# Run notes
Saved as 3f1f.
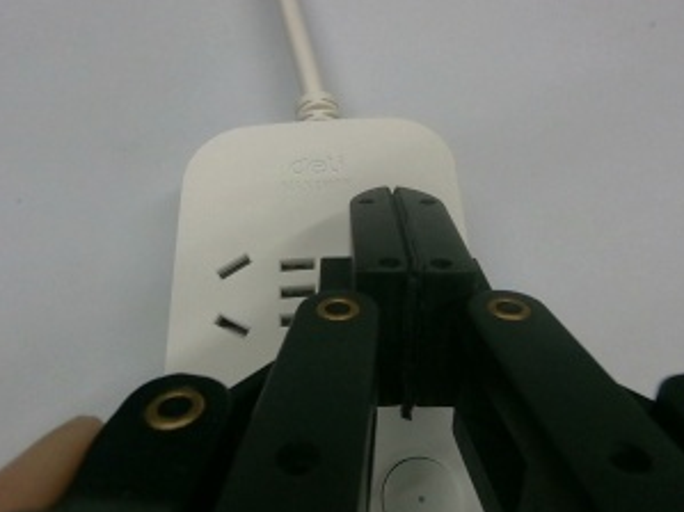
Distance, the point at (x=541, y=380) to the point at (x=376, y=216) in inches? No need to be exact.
2 inches.
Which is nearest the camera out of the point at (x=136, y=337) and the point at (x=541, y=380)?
The point at (x=541, y=380).
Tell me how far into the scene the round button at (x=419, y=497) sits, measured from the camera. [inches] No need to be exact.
4 inches.
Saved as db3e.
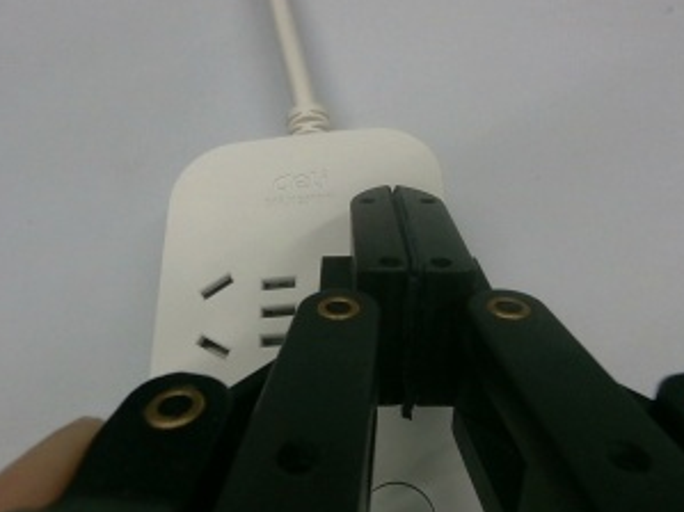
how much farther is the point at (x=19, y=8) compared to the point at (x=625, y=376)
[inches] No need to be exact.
4 inches.
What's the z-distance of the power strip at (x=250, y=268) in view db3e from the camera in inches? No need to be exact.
5 inches.
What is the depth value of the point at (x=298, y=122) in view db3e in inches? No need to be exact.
6 inches.
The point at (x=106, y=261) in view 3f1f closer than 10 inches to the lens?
Yes.
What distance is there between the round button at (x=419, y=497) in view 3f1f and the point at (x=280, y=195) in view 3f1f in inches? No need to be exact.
3 inches.
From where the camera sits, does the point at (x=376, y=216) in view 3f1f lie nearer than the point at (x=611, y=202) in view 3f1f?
Yes.
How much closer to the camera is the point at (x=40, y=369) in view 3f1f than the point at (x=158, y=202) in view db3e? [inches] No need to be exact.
1 inch.
